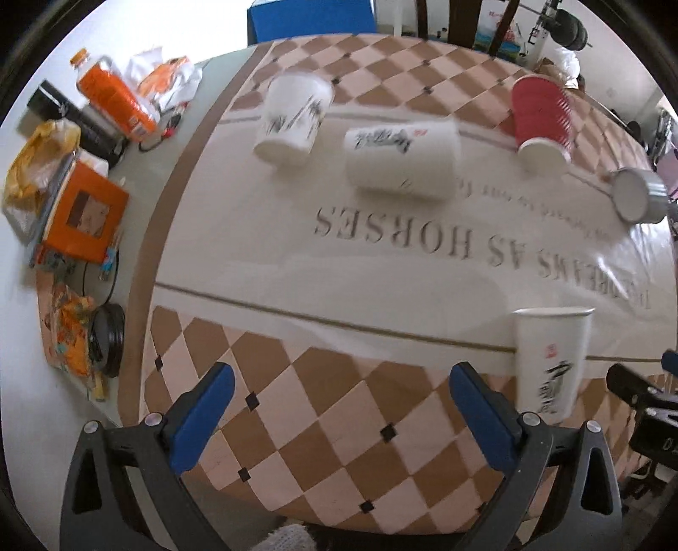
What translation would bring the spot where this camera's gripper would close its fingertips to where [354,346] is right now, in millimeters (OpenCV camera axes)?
(11, 13, 76)

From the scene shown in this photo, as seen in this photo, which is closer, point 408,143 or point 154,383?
point 408,143

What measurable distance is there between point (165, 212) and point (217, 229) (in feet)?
0.30

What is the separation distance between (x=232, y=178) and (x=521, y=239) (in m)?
0.31

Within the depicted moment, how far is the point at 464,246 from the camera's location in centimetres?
21.1

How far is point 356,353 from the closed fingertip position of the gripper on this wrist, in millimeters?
78

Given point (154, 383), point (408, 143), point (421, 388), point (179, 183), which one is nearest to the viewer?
point (408, 143)

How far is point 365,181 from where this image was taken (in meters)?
0.20

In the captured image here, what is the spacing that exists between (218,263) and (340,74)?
0.29m

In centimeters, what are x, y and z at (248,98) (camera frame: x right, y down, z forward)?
(-13.0, -26.7, 27.9)

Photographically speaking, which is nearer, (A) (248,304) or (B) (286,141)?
(B) (286,141)

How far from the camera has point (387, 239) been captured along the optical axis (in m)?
0.22

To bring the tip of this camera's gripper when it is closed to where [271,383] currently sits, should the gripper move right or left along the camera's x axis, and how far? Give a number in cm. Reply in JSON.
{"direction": "left", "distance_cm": 5.9}

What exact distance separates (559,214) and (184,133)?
50.3 cm

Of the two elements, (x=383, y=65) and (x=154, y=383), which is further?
(x=383, y=65)

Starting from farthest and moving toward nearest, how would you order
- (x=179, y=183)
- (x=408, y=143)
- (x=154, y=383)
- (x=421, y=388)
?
1. (x=179, y=183)
2. (x=154, y=383)
3. (x=421, y=388)
4. (x=408, y=143)

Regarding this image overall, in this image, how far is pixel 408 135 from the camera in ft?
0.55

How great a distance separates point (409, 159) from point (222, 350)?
0.741 ft

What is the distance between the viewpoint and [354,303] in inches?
8.38

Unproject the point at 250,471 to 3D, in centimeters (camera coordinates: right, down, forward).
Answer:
(-8.7, 17.6, 19.2)

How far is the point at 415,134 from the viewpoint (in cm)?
16.6

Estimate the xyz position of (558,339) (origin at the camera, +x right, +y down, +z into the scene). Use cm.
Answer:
(15.2, 3.7, 13.2)

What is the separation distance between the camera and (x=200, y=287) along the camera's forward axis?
23.1 centimetres

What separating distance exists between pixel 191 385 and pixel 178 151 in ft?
1.01

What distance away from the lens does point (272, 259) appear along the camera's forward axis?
8.96 inches

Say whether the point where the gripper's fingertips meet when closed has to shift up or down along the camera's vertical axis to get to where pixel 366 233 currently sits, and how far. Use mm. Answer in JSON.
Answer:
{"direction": "up", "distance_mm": 81}

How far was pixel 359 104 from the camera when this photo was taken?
0.25 m
